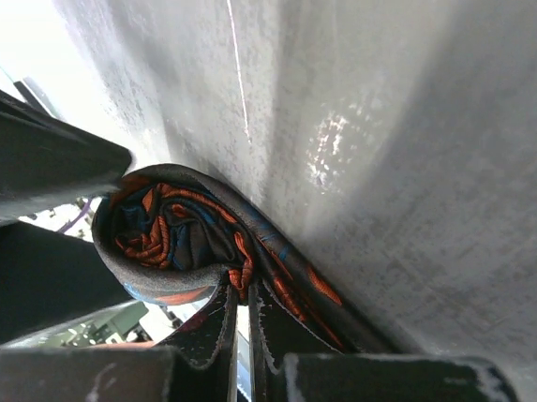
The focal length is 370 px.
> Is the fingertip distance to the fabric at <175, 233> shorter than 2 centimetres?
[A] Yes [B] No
[B] No
